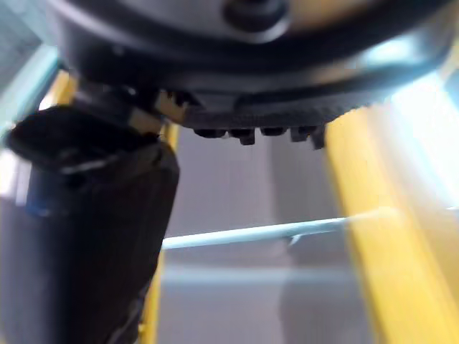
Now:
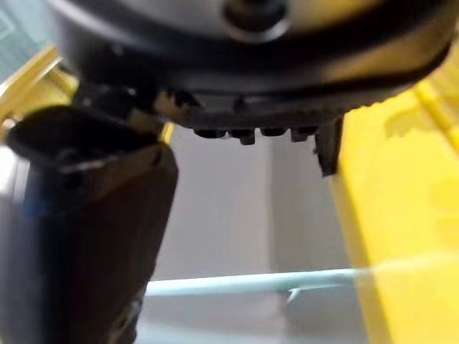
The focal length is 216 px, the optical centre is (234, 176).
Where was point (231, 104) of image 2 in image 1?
on the gripper
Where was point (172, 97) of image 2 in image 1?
on the gripper
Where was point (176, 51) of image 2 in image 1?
on the gripper
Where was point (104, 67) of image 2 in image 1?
on the gripper
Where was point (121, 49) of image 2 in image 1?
on the gripper
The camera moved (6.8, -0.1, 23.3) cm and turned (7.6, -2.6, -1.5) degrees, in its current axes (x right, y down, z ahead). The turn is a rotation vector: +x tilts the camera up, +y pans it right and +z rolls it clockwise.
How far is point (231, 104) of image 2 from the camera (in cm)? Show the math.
In image 1: it moves with the camera, so can't triangulate
Depth ≈ 6.1 cm
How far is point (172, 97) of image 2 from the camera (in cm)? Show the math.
In image 1: it moves with the camera, so can't triangulate
Depth ≈ 5.9 cm
